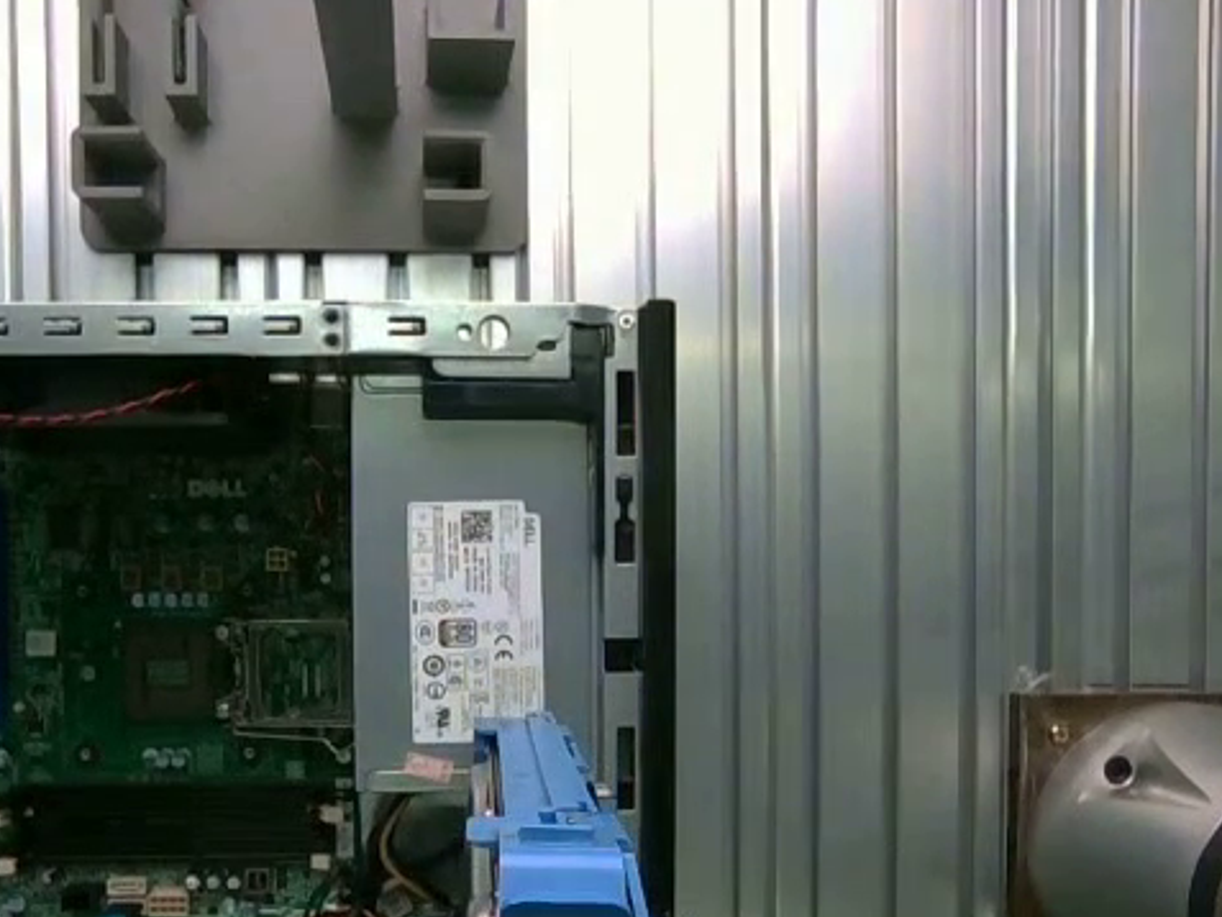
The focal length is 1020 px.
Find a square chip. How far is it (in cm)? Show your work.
Pixel: (162, 657)
Endpoints: (170, 626), (170, 721)
Size in pixels = 721 - 626 = 95 px
Physical size ≈ 4.3 cm
Depth = focal length * physical size / size in pixels = 1020 * 4.3 / 95 = 46.2 cm
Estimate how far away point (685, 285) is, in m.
0.48
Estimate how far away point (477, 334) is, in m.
0.31
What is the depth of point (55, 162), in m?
0.47
